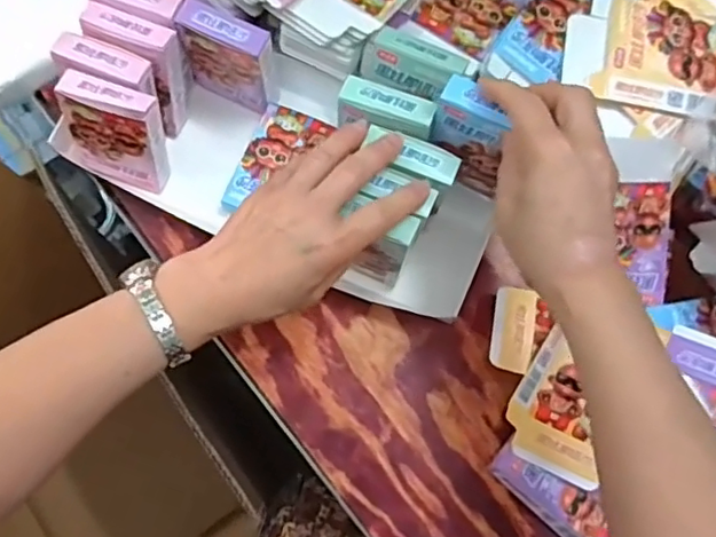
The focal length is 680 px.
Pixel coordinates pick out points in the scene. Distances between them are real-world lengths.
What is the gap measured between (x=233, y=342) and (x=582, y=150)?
286 millimetres

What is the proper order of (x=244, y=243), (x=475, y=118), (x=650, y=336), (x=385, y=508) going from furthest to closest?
(x=385, y=508) > (x=475, y=118) > (x=244, y=243) > (x=650, y=336)

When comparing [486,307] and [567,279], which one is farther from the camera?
[486,307]

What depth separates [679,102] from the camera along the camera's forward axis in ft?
1.635

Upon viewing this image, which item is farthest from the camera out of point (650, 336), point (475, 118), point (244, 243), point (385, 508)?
point (385, 508)

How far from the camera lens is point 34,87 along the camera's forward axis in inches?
21.25

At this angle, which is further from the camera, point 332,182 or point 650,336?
point 332,182

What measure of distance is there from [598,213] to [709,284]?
0.634ft

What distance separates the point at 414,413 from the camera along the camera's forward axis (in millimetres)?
512

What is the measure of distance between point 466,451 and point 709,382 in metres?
0.172

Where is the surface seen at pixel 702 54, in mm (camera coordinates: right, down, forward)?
(253, -157, 508)

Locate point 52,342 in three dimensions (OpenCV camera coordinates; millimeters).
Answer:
(-166, 40, 363)

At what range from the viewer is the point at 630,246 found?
0.480 metres

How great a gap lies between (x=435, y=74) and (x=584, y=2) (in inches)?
5.41

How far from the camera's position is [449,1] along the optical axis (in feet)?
1.718

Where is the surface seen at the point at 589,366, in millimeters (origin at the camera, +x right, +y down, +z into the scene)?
(121, 52, 359)

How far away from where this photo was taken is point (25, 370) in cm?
35.2

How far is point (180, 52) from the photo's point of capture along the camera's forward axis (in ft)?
1.636

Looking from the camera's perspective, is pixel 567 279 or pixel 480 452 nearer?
pixel 567 279

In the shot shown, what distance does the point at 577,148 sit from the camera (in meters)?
0.379

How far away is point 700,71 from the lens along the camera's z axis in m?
0.504

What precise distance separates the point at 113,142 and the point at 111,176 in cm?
4.6

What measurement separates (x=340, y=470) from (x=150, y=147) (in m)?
0.272
